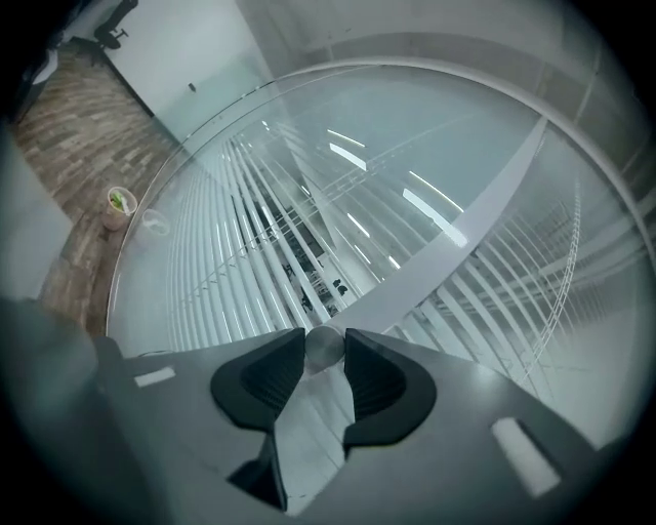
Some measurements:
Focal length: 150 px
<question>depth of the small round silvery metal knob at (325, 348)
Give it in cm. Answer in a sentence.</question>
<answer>The small round silvery metal knob at (325, 348) has a depth from the camera of 9.9 cm.</answer>
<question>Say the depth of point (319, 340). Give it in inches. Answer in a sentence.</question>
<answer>Point (319, 340) appears at a camera distance of 4.0 in.</answer>
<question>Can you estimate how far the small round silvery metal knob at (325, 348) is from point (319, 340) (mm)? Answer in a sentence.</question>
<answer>The 3D distance between point (319, 340) and the small round silvery metal knob at (325, 348) comes to 7 mm.</answer>
